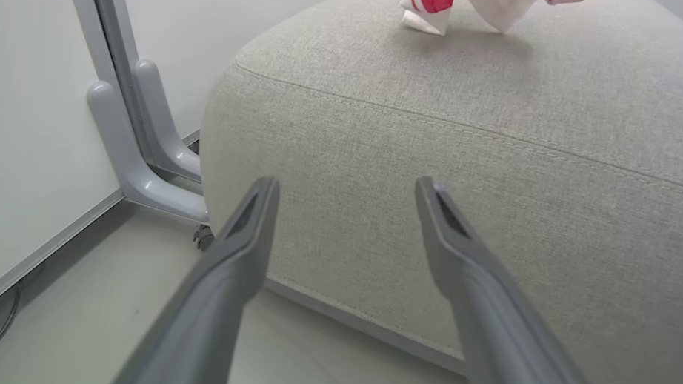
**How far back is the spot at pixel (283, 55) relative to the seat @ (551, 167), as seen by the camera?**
8.4 cm.

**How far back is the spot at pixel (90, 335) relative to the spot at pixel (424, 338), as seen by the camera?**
12.5 cm.

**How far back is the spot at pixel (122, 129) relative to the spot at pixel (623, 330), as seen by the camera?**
27.9 cm.

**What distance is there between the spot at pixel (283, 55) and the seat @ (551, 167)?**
22.7 cm.

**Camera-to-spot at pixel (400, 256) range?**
29.4 cm.

